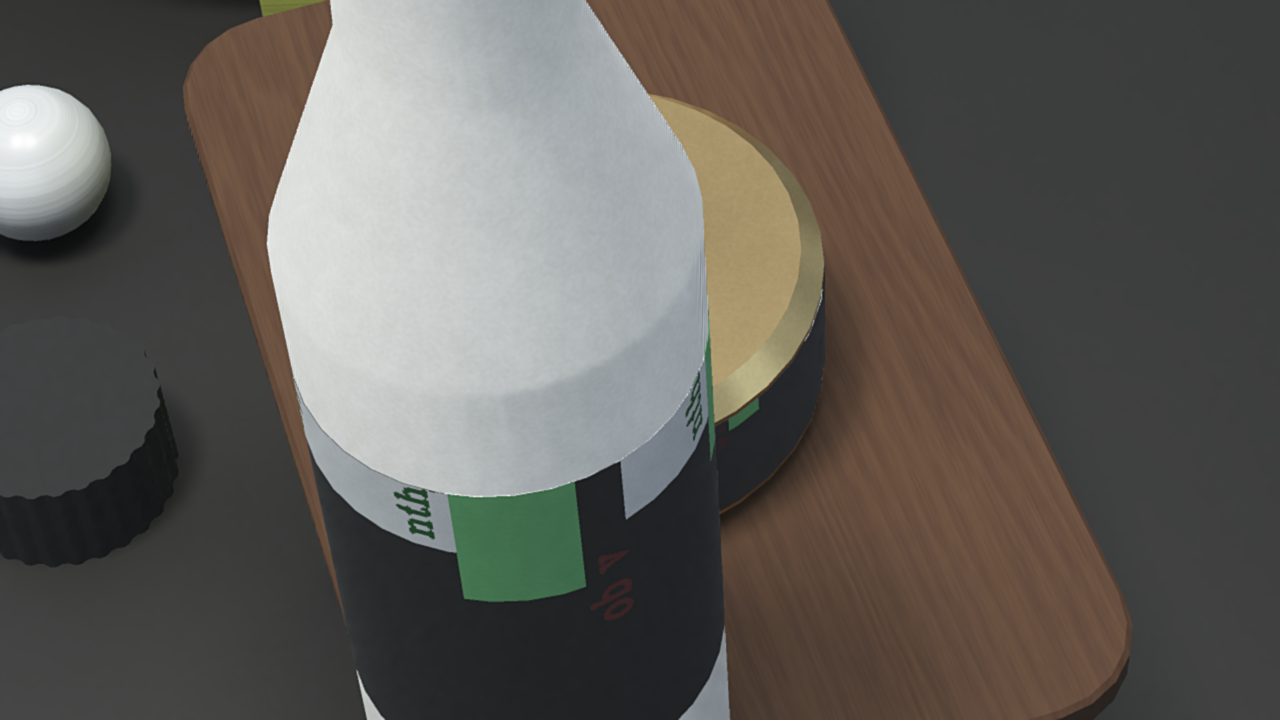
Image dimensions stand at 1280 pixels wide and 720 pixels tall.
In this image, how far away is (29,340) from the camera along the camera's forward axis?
80.4 centimetres

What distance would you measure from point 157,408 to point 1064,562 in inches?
11.07

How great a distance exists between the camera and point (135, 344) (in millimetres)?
802

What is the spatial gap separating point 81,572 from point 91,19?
0.605ft

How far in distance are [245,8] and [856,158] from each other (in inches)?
12.23

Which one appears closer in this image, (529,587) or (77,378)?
(529,587)

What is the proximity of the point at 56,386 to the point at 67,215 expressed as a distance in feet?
0.208

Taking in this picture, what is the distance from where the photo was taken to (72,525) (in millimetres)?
785

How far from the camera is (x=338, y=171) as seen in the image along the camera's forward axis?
0.429 metres

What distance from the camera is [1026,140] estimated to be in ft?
2.840

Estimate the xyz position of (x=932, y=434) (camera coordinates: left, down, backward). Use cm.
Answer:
(-5.3, 1.3, -60.1)

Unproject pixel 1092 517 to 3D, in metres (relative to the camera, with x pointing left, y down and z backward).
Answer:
(-0.108, 0.037, -0.791)

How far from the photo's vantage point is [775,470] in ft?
1.944

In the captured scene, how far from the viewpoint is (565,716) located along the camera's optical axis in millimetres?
501

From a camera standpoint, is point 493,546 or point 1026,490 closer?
point 493,546

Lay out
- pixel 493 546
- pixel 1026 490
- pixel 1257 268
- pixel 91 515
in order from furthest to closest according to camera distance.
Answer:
pixel 1257 268, pixel 91 515, pixel 1026 490, pixel 493 546

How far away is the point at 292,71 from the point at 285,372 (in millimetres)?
77

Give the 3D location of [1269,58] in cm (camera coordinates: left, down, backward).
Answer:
(-16.7, -8.0, -87.9)

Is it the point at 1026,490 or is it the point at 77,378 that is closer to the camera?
the point at 1026,490

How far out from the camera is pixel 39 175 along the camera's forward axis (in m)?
0.832

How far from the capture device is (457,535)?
46.4cm

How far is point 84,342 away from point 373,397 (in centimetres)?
37.2

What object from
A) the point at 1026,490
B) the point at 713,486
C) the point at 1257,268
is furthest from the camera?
the point at 1257,268
